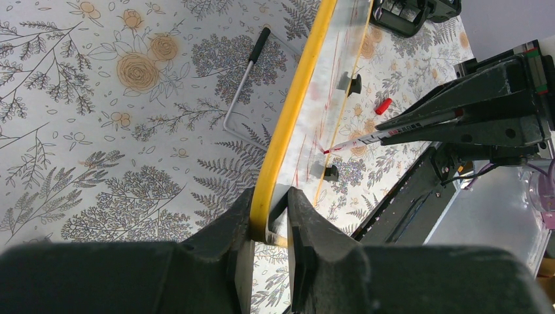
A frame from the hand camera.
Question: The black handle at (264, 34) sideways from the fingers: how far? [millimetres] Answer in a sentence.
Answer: The sideways correction needed to align the end effector with the black handle at (264, 34) is 17 mm to the left.

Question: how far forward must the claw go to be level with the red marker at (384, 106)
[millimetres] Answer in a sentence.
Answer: The along-axis distance from the fingertips to the red marker at (384, 106) works out to 302 mm.

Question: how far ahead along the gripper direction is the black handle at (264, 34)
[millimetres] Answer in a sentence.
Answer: Looking down the gripper's axis, the fingertips are behind the black handle at (264, 34) by 281 mm.

